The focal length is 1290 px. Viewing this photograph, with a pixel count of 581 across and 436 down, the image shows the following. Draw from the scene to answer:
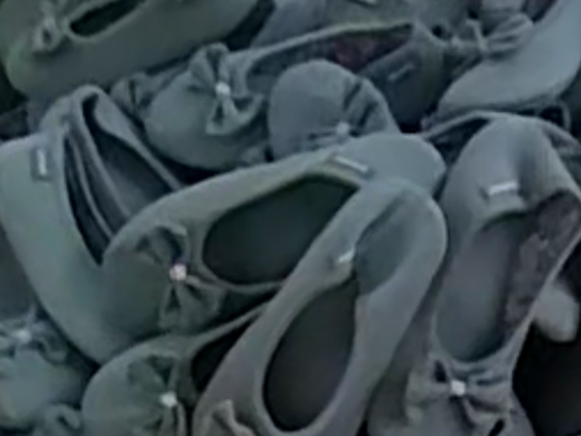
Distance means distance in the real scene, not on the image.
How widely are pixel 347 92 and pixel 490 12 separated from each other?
0.274 meters

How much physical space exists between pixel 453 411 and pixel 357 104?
0.895ft

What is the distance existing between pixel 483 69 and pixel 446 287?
240 mm

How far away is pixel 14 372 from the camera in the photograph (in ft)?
3.049

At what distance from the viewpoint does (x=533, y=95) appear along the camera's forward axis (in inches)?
39.28

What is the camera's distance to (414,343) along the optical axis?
0.834 metres

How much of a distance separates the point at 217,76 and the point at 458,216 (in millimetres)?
308

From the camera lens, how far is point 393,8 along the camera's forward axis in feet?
3.890

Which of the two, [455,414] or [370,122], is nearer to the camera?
[455,414]

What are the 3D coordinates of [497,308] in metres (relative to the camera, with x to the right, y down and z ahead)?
(0.140, 0.061, 0.869)

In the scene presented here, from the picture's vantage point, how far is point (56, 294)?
0.970m

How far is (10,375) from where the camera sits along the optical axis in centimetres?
92.9

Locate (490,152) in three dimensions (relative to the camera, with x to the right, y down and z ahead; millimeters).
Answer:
(134, -43, 866)

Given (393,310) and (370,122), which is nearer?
(393,310)

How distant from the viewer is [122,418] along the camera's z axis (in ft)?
2.911

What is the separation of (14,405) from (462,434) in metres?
0.320

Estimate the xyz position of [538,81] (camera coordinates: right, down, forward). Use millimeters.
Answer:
(193, -106, 1011)

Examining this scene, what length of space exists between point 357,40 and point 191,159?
169 mm

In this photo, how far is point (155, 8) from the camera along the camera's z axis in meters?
1.165

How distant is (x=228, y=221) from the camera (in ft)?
2.917
